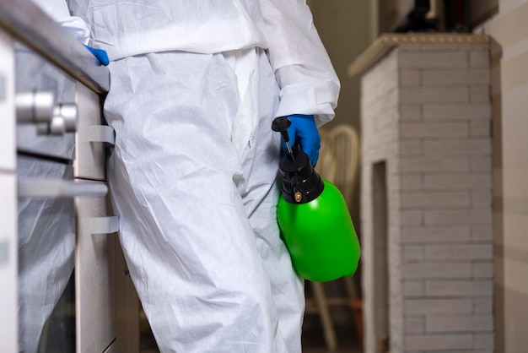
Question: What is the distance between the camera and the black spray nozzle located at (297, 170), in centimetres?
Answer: 189.7 centimetres

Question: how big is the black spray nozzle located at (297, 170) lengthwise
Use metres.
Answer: 0.155 metres

